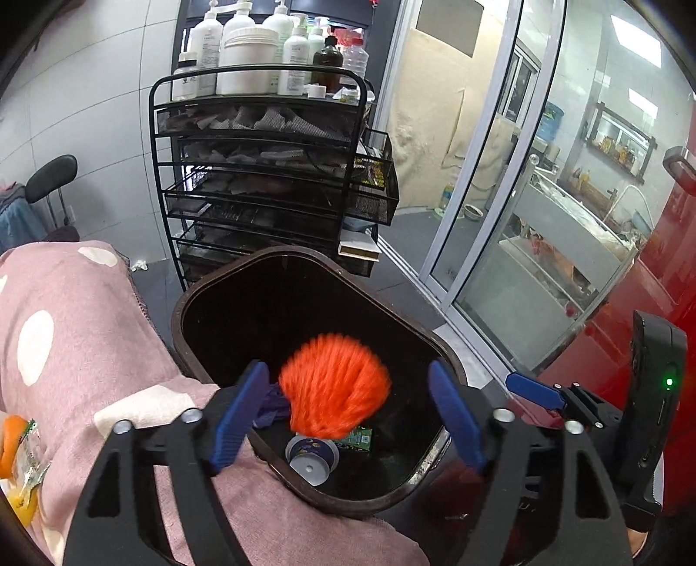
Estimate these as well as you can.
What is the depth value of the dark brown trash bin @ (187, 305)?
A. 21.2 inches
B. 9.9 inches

B

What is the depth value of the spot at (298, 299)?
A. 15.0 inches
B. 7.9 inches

A

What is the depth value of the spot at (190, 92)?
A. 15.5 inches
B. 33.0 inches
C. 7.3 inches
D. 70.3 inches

A

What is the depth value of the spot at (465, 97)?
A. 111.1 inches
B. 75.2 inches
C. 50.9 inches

C

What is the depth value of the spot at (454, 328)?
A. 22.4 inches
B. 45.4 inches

B

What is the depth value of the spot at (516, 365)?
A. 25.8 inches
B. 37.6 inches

B

